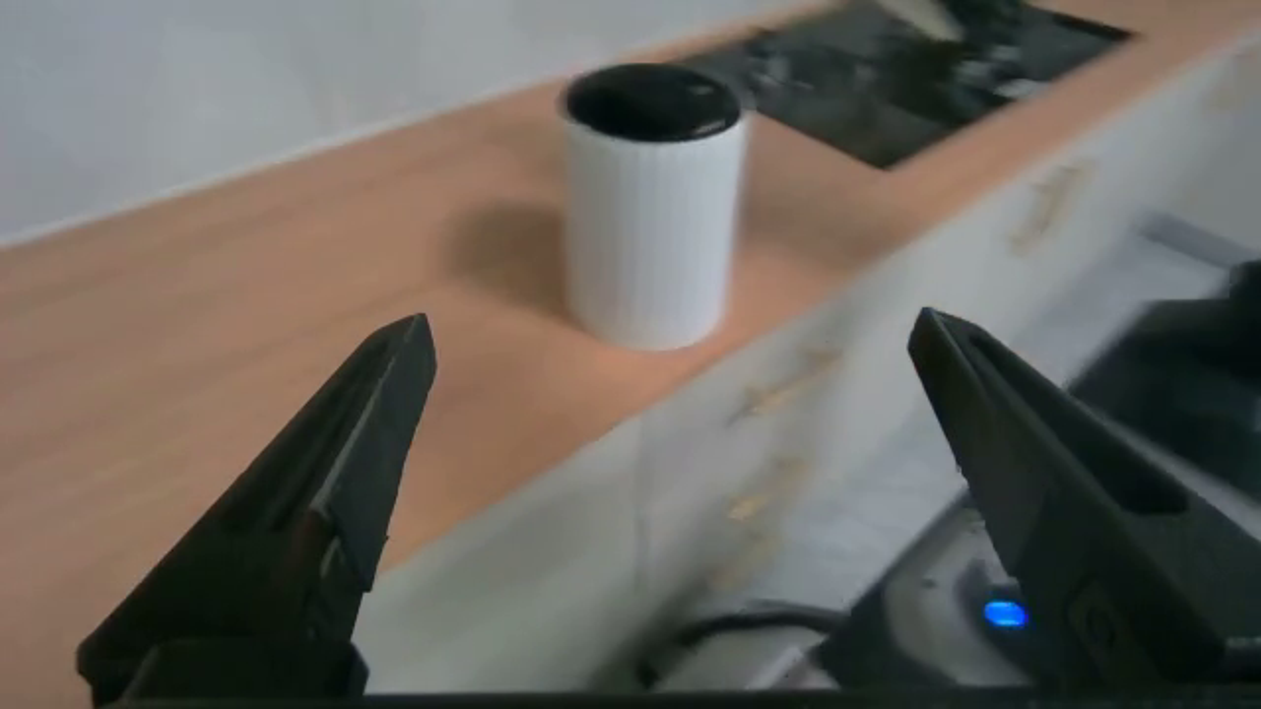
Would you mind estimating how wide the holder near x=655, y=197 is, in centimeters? About 13.4 centimeters.
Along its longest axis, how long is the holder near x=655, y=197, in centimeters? About 24.0 centimeters.
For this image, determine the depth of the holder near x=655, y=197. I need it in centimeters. About 46.6 centimeters.
